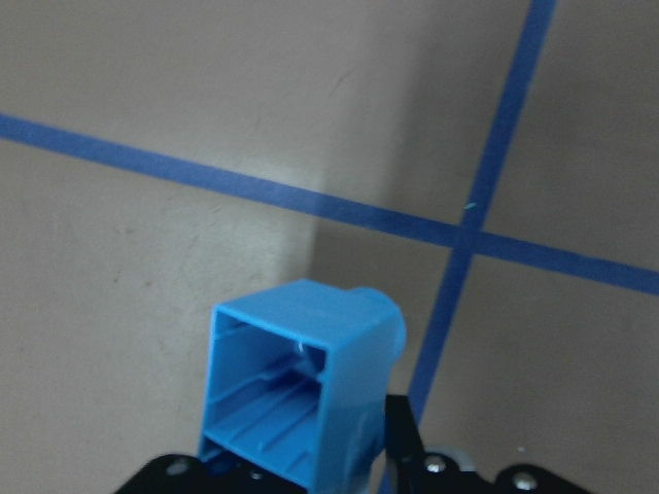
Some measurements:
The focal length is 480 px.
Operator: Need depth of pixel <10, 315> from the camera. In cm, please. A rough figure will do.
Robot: roughly 22 cm
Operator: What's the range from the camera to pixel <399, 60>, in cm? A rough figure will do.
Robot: roughly 20 cm
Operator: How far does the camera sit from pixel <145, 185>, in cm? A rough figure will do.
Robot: roughly 21 cm
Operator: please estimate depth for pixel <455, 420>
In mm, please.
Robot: roughly 223 mm
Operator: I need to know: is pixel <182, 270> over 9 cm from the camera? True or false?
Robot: true
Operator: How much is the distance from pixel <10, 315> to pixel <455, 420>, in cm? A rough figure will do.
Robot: roughly 21 cm
